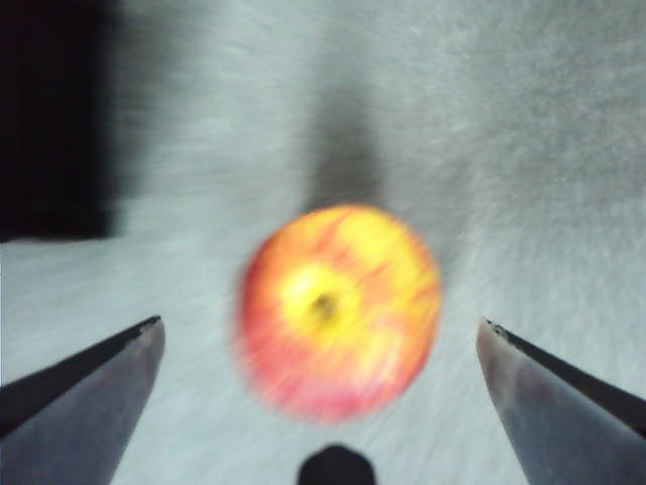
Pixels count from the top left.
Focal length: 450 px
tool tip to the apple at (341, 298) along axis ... 0.02 m
